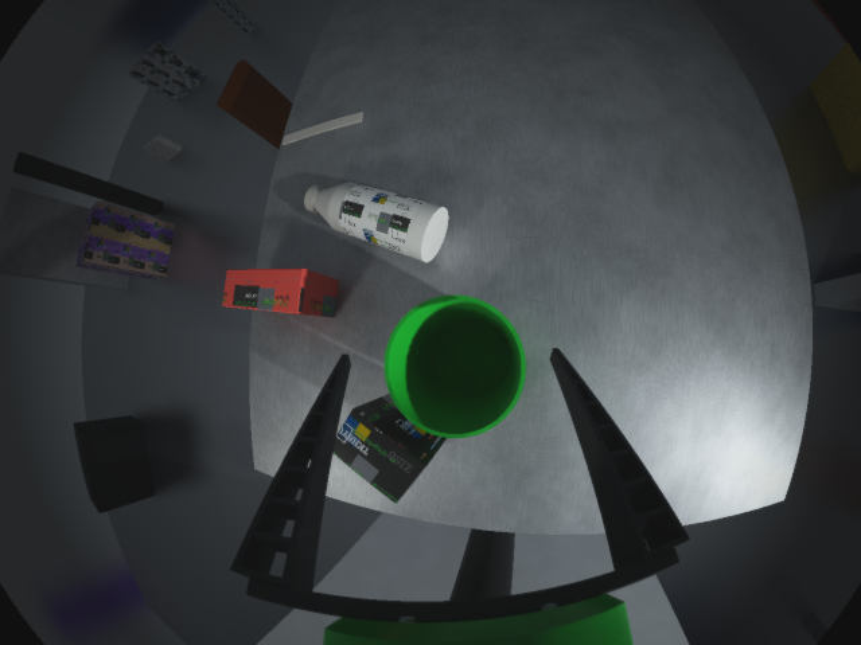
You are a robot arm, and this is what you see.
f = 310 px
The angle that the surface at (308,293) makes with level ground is 90 deg.
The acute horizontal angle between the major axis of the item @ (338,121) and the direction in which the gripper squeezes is 3 deg.
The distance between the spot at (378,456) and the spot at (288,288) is 17 centimeters.
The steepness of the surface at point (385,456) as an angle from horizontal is 0 deg.
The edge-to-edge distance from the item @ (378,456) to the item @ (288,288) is 11 centimeters.
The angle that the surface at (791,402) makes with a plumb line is 90 deg.
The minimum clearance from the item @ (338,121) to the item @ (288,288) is 19 centimeters.
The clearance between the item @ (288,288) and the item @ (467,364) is 11 centimeters.
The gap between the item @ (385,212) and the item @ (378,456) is 11 centimeters.
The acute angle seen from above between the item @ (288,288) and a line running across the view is 6 deg.
